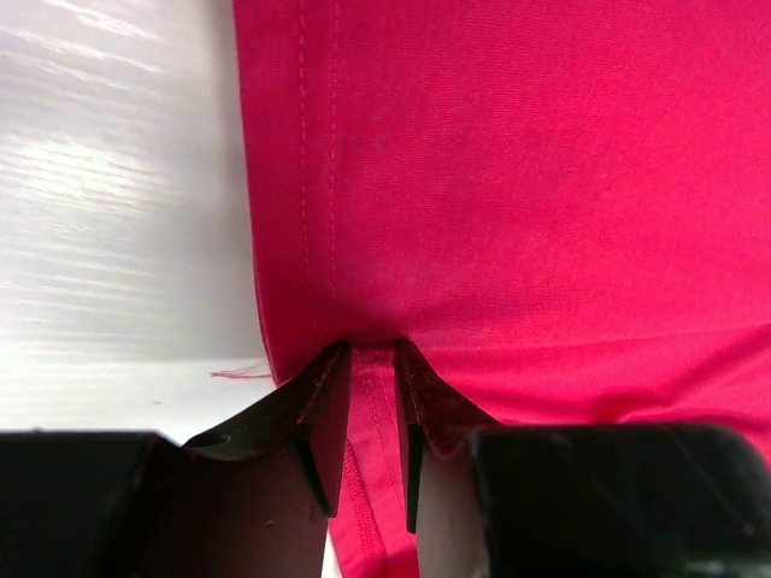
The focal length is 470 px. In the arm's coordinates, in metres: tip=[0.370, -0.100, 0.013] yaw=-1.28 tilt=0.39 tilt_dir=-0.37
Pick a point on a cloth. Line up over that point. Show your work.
Cloth: at (521, 187)
Where the gripper would land: (370, 347)
Gap right in the image ≈ 0.041 m
Gap up in the image ≈ 0.051 m
Image right, in the arm's axes = (cos(yaw), sin(yaw)) = (cos(-1.28), sin(-1.28)) = (0.287, -0.958)
Image up, in the arm's axes = (-sin(yaw), cos(yaw)) = (0.958, 0.287)
Move = gap right * image right + gap up * image up = 0.041 * (0.287, -0.958) + 0.051 * (0.958, 0.287) = (0.061, -0.025) m
New position = tip + move = (0.370, -0.100) + (0.061, -0.025) = (0.431, -0.125) m
Distance to move = sqrt(0.061^2 + (-0.025)^2) = 0.066 m
Lined up to begin with (within 0.02 m)? 0.066 >= 0.02, so no
